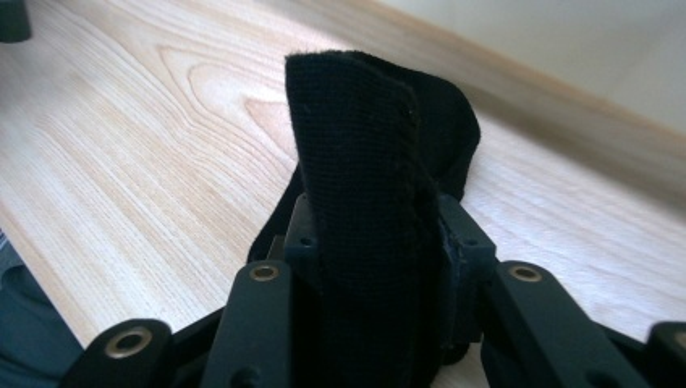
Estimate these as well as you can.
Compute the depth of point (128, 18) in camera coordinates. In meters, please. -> 0.205 m
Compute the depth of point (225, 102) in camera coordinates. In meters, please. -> 0.166 m
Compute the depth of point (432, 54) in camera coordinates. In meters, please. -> 0.142 m
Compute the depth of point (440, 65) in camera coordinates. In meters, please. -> 0.140 m
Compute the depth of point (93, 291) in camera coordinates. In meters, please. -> 0.157 m
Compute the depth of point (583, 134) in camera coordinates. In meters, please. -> 0.118 m
